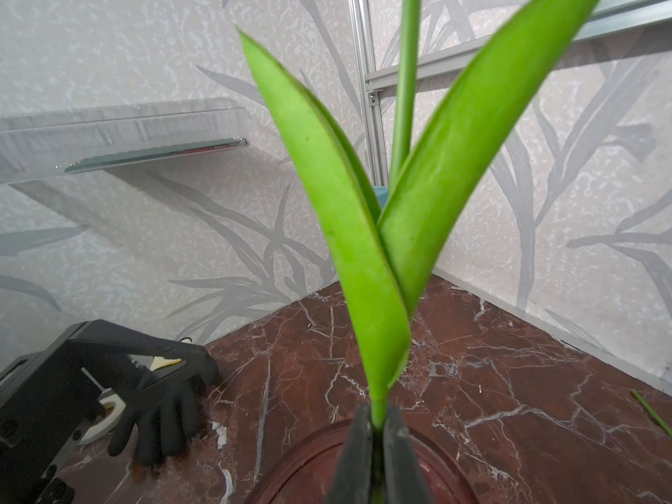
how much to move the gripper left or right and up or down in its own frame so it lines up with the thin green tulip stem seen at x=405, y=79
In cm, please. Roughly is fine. To center the thin green tulip stem seen at x=405, y=79 on the tool axis, the gripper moves 1 cm right and 9 cm up.
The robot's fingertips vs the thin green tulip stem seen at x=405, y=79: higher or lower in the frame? The robot's fingertips are lower in the frame.
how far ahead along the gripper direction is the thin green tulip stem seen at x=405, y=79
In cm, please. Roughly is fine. The thin green tulip stem seen at x=405, y=79: 2 cm.
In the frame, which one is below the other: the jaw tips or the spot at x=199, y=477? In the frame, the spot at x=199, y=477 is below the jaw tips.
